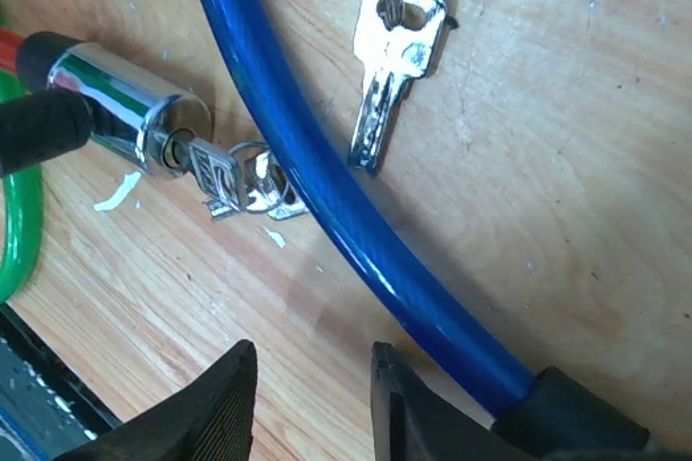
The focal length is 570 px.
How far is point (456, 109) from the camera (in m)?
0.117
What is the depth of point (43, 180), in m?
0.221
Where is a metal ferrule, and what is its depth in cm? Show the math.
Pixel: (151, 114)
Opposite edges: (104, 144), (150, 73)
Size in pixels = √((150 - 104)² + (144 - 73)²) = 85 px
Actual size ≈ 2.2 cm
Distance = focal length × actual size / size in pixels = 570 × 2.2 / 85 = 14.8 cm
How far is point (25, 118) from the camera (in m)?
0.131
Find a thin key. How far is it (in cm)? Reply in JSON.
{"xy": [393, 51], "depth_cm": 11.7}
